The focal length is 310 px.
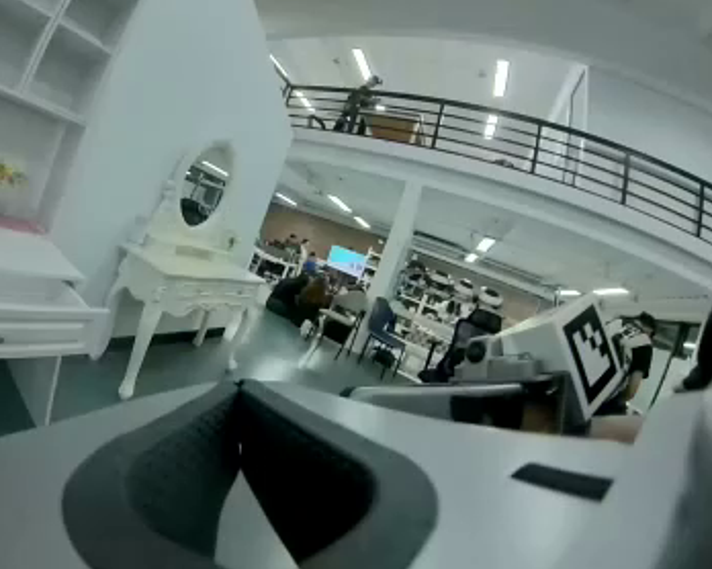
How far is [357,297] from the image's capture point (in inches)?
161.36

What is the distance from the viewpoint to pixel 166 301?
135.4 centimetres

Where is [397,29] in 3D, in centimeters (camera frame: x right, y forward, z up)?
(91.4, 389.5, 369.2)

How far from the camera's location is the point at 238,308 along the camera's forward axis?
2.03 metres

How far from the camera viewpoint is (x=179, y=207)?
1.64m

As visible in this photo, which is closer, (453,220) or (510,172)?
(510,172)

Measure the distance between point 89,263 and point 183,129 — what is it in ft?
3.22

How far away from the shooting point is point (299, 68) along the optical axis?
16.718 feet

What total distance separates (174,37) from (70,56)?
630 mm

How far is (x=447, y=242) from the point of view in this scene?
6.04 m

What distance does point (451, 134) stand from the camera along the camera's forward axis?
4441 millimetres

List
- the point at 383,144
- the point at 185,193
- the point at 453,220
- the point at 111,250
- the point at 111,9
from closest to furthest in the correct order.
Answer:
the point at 111,9, the point at 111,250, the point at 185,193, the point at 383,144, the point at 453,220

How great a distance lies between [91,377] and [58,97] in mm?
1484

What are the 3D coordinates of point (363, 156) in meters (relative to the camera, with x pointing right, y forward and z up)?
(0.181, 4.494, 1.887)

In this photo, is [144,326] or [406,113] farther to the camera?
[406,113]

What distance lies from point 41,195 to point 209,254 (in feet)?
3.96

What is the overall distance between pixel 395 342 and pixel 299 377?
1784 millimetres

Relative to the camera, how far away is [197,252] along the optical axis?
1856 mm

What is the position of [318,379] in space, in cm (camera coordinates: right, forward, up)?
(-32.7, 296.3, -91.3)

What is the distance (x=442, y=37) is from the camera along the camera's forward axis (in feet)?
12.77

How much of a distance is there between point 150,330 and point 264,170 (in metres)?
1.71

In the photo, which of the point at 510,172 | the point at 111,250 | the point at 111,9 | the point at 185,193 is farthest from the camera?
the point at 510,172

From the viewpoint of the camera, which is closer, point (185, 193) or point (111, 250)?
point (111, 250)
